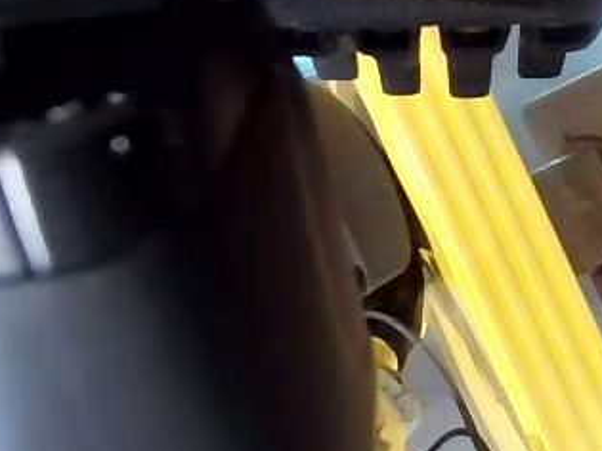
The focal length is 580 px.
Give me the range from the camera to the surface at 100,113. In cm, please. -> 4.6 centimetres
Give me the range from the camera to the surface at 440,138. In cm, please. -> 23.2 centimetres
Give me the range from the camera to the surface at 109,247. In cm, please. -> 4.9 centimetres
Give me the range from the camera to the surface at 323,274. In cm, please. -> 6.9 centimetres
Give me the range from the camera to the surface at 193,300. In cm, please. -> 5.4 centimetres
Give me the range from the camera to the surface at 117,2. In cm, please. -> 5.3 centimetres
